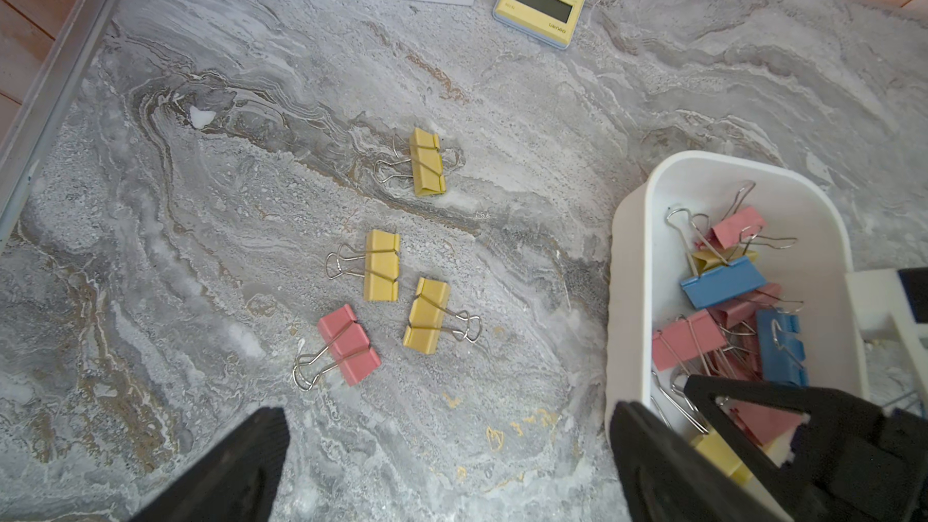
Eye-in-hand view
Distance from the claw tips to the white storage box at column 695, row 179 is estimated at 11.4 in.
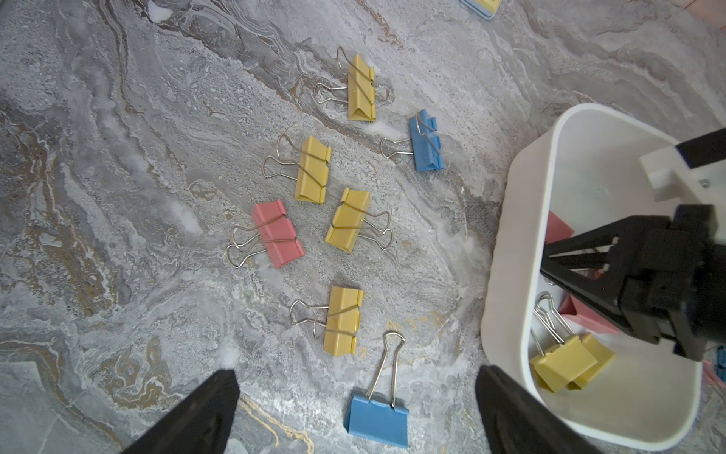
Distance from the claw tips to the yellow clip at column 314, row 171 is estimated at 6.4 in.
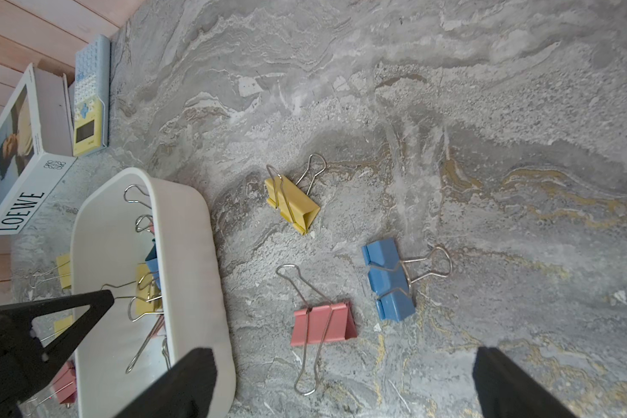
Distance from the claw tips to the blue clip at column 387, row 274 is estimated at 4.1 in.
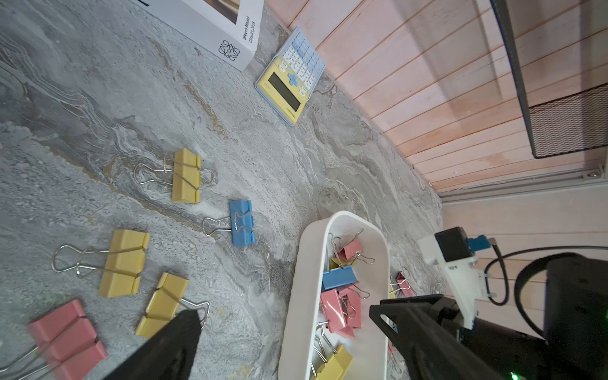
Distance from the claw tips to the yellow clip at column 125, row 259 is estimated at 6.5 in.
